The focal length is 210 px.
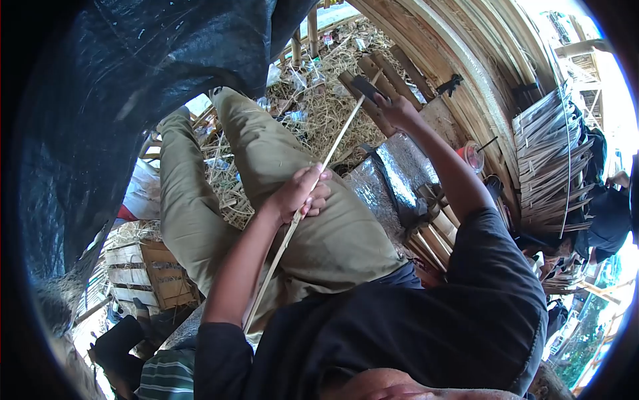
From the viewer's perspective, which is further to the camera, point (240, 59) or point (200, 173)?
point (200, 173)

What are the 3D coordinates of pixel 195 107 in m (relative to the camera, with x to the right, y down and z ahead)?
(-0.914, -0.601, 1.031)

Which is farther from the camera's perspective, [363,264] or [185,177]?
[185,177]

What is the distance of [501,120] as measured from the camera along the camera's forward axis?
42.8 cm

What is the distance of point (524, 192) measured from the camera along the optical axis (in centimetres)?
47.9

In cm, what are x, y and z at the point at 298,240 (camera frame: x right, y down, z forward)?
(-6.6, 8.2, 38.6)

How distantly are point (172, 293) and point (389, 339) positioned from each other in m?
1.105

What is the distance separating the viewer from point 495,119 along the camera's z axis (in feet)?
1.489

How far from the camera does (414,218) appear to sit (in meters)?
0.574

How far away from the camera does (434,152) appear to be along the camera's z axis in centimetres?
38.1

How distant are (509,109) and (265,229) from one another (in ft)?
2.461

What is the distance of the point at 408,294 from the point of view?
0.268m

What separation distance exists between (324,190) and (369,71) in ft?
1.346

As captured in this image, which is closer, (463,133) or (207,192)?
(207,192)

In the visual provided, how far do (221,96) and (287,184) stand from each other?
40.7 centimetres

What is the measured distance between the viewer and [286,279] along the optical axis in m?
0.398

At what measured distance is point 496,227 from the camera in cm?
26.0

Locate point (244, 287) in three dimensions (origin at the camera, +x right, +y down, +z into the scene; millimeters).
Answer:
(-154, 155, 308)

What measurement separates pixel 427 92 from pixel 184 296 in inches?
58.98

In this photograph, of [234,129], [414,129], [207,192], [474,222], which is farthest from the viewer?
[207,192]

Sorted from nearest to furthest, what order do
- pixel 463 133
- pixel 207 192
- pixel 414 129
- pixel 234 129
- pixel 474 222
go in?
pixel 474 222
pixel 414 129
pixel 234 129
pixel 207 192
pixel 463 133

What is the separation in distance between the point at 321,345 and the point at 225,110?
1.904 ft

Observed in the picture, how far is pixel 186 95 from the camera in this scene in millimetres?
406
